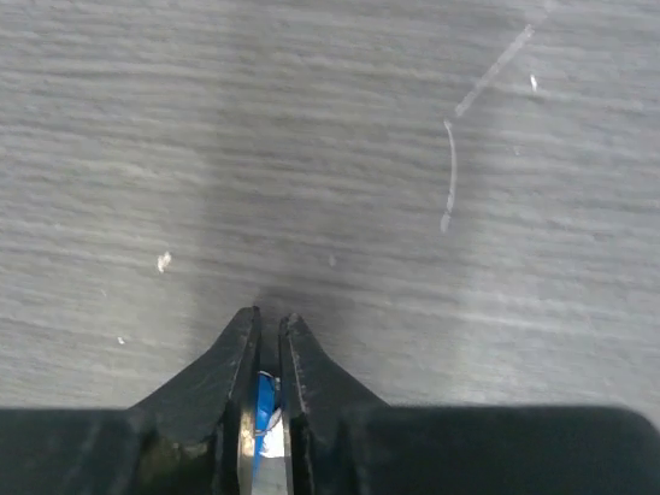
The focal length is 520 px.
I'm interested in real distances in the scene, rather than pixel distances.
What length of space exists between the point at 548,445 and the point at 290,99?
121 millimetres

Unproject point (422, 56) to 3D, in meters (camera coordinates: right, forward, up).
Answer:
(0.024, 0.140, 0.050)

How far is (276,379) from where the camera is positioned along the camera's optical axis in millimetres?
148

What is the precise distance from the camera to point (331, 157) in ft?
0.469

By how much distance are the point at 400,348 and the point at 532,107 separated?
0.073m

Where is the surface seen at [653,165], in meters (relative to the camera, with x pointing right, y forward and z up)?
(0.083, 0.144, 0.021)

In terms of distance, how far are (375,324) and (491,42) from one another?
0.264 ft

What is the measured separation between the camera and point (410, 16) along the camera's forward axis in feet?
0.455

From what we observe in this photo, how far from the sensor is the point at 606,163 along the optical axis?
144mm

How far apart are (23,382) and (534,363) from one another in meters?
0.152

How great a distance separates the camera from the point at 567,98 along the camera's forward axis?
14.1 centimetres

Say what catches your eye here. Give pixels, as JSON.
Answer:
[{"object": "blue-headed key", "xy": [265, 406]}]

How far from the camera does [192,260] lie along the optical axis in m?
0.146

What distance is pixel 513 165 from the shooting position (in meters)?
0.143

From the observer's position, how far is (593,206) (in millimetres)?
145
